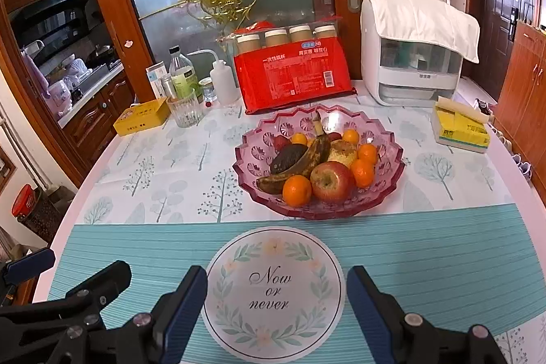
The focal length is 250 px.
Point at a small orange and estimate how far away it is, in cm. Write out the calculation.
Pixel: (297, 190)
Edges: (282, 190), (311, 190)
Span in pixels = 311 - 282 = 29 px
Physical span ~ 4.2 cm
Depth = focal length * physical span / span in pixels = 250 * 4.2 / 29 = 36.2 cm
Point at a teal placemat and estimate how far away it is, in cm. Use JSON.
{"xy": [464, 267], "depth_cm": 29.5}
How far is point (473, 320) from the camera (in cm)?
24.4
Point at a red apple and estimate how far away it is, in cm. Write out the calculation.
Pixel: (331, 179)
Edges: (311, 182), (354, 182)
Span in pixels = 354 - 311 = 43 px
Physical span ~ 6.3 cm
Depth = focal length * physical span / span in pixels = 250 * 6.3 / 43 = 36.6 cm
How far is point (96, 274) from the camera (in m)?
0.111
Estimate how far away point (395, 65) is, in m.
0.471
